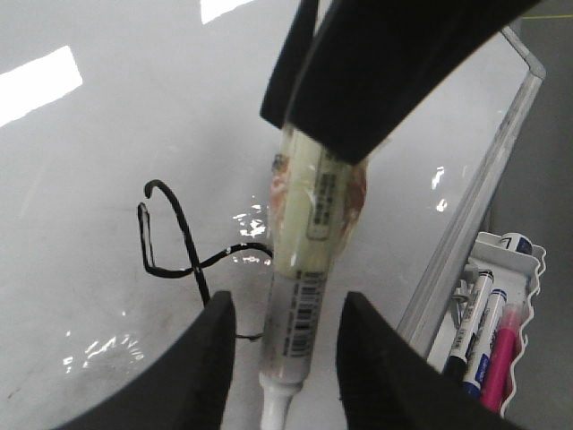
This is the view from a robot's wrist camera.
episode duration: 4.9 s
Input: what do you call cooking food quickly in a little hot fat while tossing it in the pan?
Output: Sautéing
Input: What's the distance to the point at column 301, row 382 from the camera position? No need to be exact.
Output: The depth is 12 centimetres.
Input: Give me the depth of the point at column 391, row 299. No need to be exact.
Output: About 24 centimetres.
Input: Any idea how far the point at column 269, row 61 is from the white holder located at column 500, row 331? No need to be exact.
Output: Best guess: 33 centimetres.
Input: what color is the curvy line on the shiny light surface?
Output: The curvy line is black.
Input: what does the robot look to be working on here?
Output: It seems to be drawing or writing on a whiteboard with a marker.
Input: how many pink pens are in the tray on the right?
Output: Just one
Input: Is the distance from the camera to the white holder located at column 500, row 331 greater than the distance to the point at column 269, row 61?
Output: Yes
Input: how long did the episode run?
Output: The episode ran for 4.9 s.
